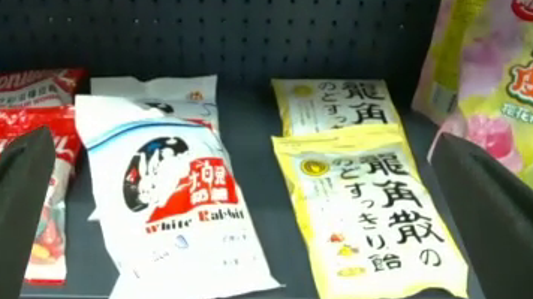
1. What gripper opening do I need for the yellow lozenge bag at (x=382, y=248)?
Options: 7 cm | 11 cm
11 cm
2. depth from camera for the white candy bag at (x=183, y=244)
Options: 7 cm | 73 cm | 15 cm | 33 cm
33 cm
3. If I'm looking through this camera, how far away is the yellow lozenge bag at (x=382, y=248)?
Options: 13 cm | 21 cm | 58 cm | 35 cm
35 cm
